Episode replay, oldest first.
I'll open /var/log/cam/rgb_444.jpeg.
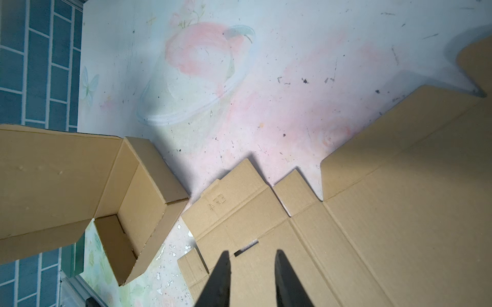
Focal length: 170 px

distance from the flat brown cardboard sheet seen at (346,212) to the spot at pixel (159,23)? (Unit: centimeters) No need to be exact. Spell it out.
Forty-two centimetres

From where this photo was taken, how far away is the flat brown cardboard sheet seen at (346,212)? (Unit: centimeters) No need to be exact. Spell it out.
Seventeen centimetres

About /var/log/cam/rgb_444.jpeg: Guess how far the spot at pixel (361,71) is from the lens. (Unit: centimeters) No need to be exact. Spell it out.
Seventeen centimetres

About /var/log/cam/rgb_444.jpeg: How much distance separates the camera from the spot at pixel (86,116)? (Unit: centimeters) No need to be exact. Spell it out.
Forty-seven centimetres

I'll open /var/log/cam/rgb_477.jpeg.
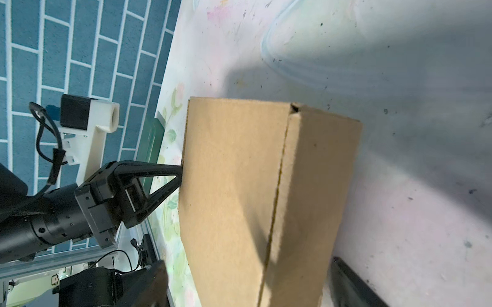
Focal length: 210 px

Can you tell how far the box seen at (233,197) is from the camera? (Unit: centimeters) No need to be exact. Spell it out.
Thirteen centimetres

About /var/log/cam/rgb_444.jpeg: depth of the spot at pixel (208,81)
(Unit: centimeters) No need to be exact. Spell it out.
Twenty-six centimetres

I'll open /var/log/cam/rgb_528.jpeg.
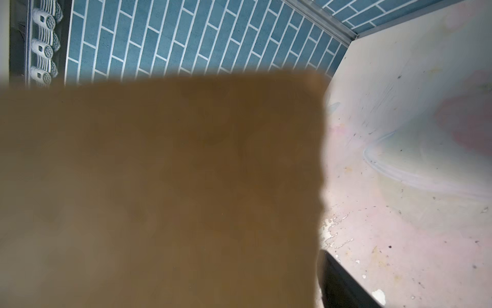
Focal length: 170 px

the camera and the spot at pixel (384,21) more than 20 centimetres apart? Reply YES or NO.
YES

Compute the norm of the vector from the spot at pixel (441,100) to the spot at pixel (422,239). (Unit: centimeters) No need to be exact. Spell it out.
Twenty-one centimetres

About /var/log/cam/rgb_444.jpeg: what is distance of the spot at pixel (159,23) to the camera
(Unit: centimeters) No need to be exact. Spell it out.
Thirty-two centimetres

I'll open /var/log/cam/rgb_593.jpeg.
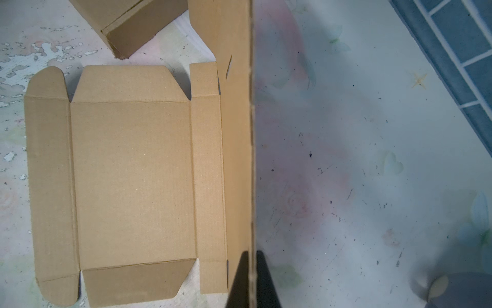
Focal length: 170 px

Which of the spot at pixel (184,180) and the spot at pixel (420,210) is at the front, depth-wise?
The spot at pixel (184,180)

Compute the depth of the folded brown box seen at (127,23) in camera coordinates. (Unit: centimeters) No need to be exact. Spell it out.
Twenty centimetres

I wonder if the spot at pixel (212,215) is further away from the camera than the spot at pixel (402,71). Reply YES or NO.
NO

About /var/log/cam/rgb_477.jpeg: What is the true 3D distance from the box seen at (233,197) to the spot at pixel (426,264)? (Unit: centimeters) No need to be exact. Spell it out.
Twelve centimetres

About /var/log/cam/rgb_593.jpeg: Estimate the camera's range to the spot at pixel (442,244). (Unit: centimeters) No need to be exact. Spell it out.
Twenty-seven centimetres

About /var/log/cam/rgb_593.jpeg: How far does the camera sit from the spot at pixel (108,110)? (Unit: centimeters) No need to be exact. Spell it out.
Twenty-one centimetres

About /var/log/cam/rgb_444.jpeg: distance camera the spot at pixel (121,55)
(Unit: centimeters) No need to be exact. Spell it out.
Thirty-eight centimetres

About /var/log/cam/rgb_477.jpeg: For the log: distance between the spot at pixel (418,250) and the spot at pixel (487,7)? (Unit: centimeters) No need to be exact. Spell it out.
Thirteen centimetres

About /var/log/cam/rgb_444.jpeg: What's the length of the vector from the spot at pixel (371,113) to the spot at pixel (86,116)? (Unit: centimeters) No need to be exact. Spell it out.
Sixty-four centimetres

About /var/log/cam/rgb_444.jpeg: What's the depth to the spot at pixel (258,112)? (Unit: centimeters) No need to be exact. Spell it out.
Twenty-two centimetres

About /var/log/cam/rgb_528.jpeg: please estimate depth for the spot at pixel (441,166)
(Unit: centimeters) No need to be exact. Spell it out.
Twenty-six centimetres

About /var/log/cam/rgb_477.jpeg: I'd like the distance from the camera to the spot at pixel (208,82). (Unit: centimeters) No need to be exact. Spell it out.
Thirty-three centimetres

